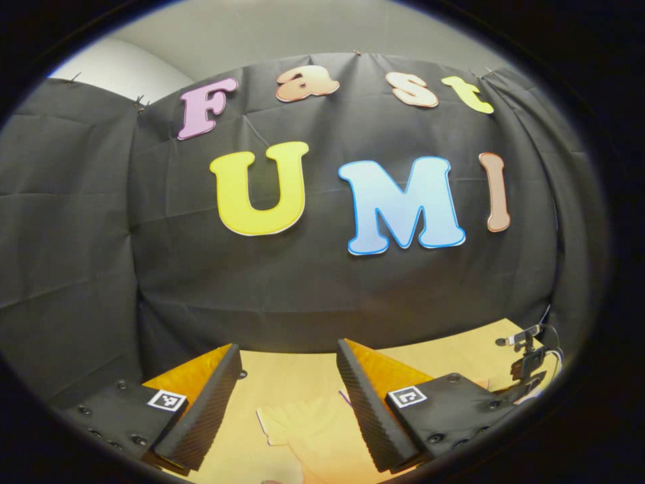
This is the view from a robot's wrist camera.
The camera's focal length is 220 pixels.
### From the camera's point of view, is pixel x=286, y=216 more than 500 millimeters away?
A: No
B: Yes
B

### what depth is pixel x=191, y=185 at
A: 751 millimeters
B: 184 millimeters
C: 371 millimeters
A

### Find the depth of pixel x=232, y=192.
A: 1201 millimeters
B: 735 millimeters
B

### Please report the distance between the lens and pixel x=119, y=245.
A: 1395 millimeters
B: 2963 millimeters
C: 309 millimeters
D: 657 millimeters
D

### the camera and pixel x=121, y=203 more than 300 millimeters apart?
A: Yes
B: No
A

